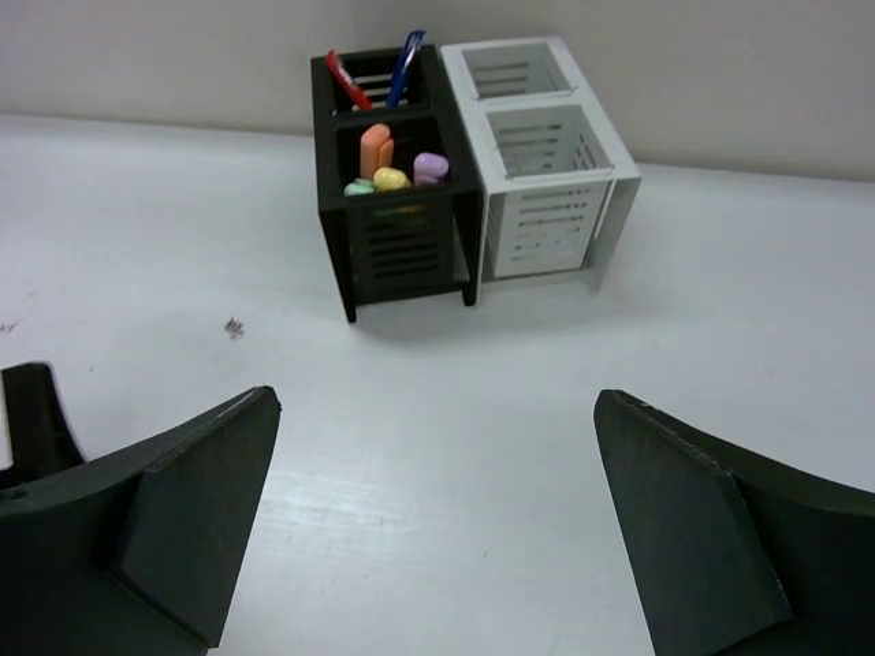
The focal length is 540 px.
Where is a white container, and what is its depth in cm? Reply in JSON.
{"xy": [561, 176], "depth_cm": 36.1}
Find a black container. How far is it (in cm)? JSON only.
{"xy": [399, 245], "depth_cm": 39.7}
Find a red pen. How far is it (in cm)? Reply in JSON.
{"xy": [332, 60], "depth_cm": 44.1}
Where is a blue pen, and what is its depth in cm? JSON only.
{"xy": [414, 40], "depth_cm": 44.1}
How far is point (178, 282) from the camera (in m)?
0.482
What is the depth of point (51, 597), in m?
0.065
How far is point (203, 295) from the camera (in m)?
0.472
